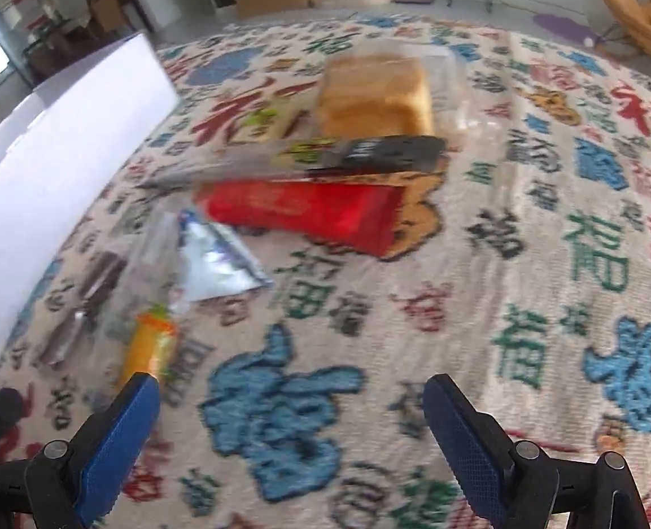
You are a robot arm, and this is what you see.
Query: Compute the depth of pixel (23, 250) in camera coordinates.
[A] 0.21 m [B] 0.10 m
Result: [A] 0.21 m
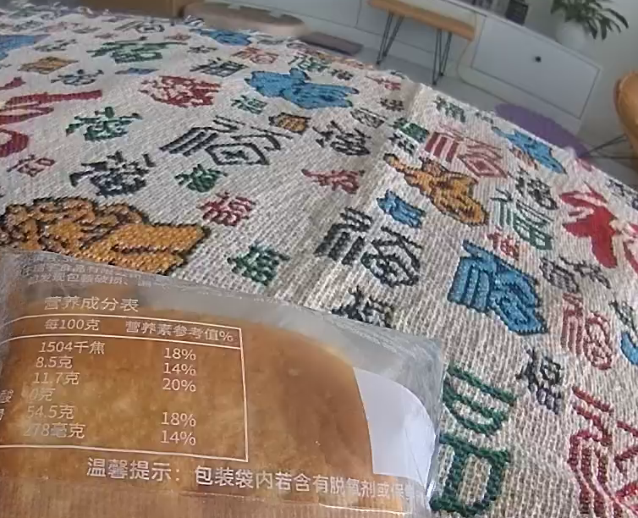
Query: Compute the depth of pixel (535, 307) in camera coordinates.
[A] 0.08 m [B] 0.21 m [C] 0.13 m
Result: [B] 0.21 m
